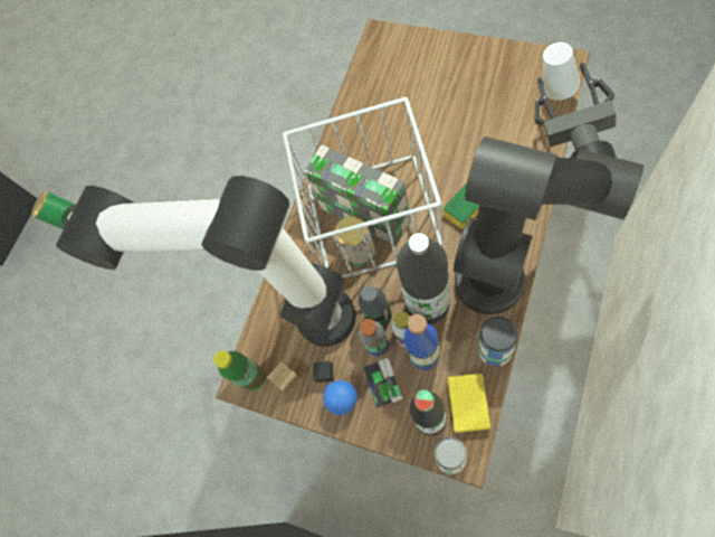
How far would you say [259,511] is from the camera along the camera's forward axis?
2004mm

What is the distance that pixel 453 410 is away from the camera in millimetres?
1105

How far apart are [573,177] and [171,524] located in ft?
5.866

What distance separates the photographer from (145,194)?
2567mm

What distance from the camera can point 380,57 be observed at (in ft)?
4.826

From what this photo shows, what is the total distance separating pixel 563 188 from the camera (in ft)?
3.135

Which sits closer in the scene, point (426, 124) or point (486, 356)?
point (486, 356)

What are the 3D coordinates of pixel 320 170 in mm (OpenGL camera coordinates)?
(-74, 195, -1173)

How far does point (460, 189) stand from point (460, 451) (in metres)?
0.554

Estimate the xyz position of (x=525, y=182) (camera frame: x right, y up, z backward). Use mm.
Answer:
(250, 127, -872)

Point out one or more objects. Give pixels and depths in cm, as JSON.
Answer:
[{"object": "bottle", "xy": [425, 278], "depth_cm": 97.5}, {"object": "can", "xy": [497, 340], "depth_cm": 104.2}]

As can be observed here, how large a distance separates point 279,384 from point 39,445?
1545 mm

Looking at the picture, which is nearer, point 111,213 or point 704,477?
point 704,477

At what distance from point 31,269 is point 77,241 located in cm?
189.4

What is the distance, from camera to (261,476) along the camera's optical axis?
2.046 metres

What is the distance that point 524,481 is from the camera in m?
1.904

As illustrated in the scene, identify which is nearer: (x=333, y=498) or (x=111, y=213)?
(x=111, y=213)

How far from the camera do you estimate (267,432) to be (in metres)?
2.099
